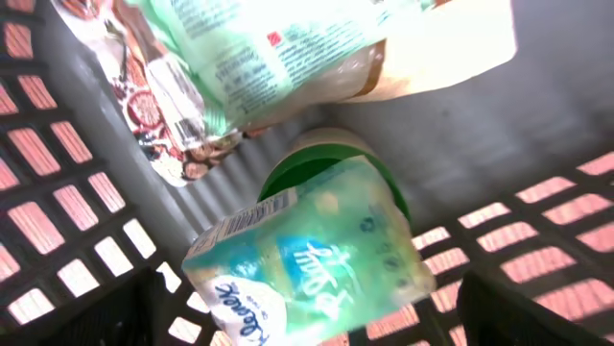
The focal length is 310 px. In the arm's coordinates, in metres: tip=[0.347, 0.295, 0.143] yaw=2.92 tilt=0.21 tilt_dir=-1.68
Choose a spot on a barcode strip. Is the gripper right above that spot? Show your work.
Barcode strip: pixel (244, 223)
Where the gripper would land: (305, 273)
Error right in the image ≈ -0.022 m
Error up in the image ≈ 0.011 m
Image right, in the arm's axes = (cos(yaw), sin(yaw)) = (cos(2.92), sin(2.92)) = (-0.976, 0.220)
Image up, in the arm's axes = (-sin(yaw), cos(yaw)) = (-0.220, -0.976)
Move = error right × image right + error up × image up = -0.022 × (-0.976, 0.220) + 0.011 × (-0.220, -0.976) = (0.019, -0.016) m
New position = tip + move = (0.347, 0.295) + (0.019, -0.016) = (0.366, 0.279) m
Length of the move = √(0.019² + (-0.016)²) = 0.025 m
Lined up (within 0.02 m)? 0.025 ≥ 0.02, so no
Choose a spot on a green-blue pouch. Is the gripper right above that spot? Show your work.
Green-blue pouch: pixel (307, 259)
Where the gripper would land: (305, 273)
Error right in the image ≈ 0.001 m
Error up in the image ≈ 0.005 m
Image right, in the arm's axes = (cos(yaw), sin(yaw)) = (cos(2.92), sin(2.92)) = (-0.976, 0.220)
Image up, in the arm's axes = (-sin(yaw), cos(yaw)) = (-0.220, -0.976)
Move = error right × image right + error up × image up = 0.001 × (-0.976, 0.220) + 0.005 × (-0.220, -0.976) = (-0.002, -0.005) m
New position = tip + move = (0.347, 0.295) + (-0.002, -0.005) = (0.345, 0.290) m
Length of the move = √((-0.002)² + (-0.005)²) = 0.005 m
Lined up (within 0.02 m)? 0.005 < 0.02, so yes
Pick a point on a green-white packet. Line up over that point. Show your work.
Green-white packet: pixel (259, 58)
Where the gripper would land: (305, 273)
Error right in the image ≈ -0.022 m
Error up in the image ≈ 0.072 m
Image right, in the arm's axes = (cos(yaw), sin(yaw)) = (cos(2.92), sin(2.92)) = (-0.976, 0.220)
Image up, in the arm's axes = (-sin(yaw), cos(yaw)) = (-0.220, -0.976)
Move = error right × image right + error up × image up = -0.022 × (-0.976, 0.220) + 0.072 × (-0.220, -0.976) = (0.006, -0.075) m
New position = tip + move = (0.347, 0.295) + (0.006, -0.075) = (0.353, 0.220) m
Length of the move = √(0.006² + (-0.075)²) = 0.075 m
Already lined up (within 0.02 m)? 0.075 ≥ 0.02, so no
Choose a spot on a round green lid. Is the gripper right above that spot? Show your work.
Round green lid: pixel (307, 164)
Where the gripper would land: (305, 273)
Error right in the image ≈ -0.001 m
Error up in the image ≈ 0.030 m
Image right, in the arm's axes = (cos(yaw), sin(yaw)) = (cos(2.92), sin(2.92)) = (-0.976, 0.220)
Image up, in the arm's axes = (-sin(yaw), cos(yaw)) = (-0.220, -0.976)
Move = error right × image right + error up × image up = -0.001 × (-0.976, 0.220) + 0.030 × (-0.220, -0.976) = (-0.006, -0.029) m
New position = tip + move = (0.347, 0.295) + (-0.006, -0.029) = (0.341, 0.266) m
Length of the move = √((-0.006)² + (-0.029)²) = 0.030 m
Lined up (within 0.02 m)? 0.030 ≥ 0.02, so no
